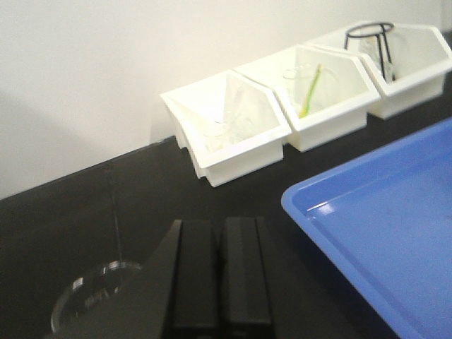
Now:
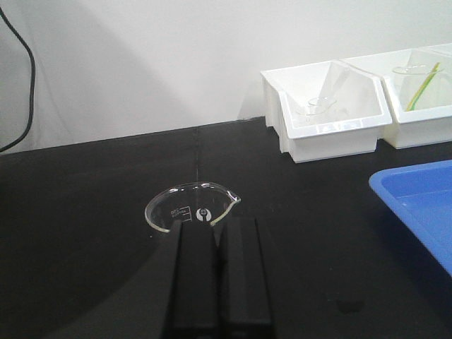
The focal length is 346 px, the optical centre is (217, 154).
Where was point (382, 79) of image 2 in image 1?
[274, 91]
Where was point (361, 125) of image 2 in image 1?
[265, 140]
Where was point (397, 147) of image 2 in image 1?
[301, 150]
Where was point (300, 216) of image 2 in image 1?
hidden
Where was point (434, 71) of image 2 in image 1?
[318, 72]
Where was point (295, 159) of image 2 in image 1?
[213, 184]
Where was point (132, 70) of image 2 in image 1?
[20, 118]
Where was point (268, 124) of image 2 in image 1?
[180, 145]
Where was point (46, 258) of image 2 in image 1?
out of view
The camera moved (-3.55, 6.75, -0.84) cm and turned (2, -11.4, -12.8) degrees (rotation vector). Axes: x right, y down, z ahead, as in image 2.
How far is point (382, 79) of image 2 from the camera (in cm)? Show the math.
Match in image 1: (274, 91)
Lens distortion: small
With the camera's turn undone = (274, 91) rotated by (-2, 11.4, 12.8) degrees = (359, 123)
Shift in y = 123 − 79 = 44 px
Pixels from centre = 123 − 154 = -31 px
Depth = (focal length × move down − pixels from centre × move ahead) / shift = (346 × 6.75 − (-31) × (-0.84)) / 44 = (2335.5 − 26.04) / 44 = 2309.46 / 44 = 52.5 cm
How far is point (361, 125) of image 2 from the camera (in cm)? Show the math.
Match in image 1: (265, 140)
Lens distortion: small
With the camera's turn undone = (265, 140) rotated by (-2, 11.4, 12.8) degrees = (338, 171)
Shift in y = 171 − 125 = 46 px
Pixels from centre = 171 − 154 = 17 px
Depth = (focal length × move down − pixels from centre × move ahead) / shift = (346 × 6.75 − 17 × (-0.84)) / 46 = (2335.5 − (-14.28)) / 46 = 2349.78 / 46 = 51.1 cm
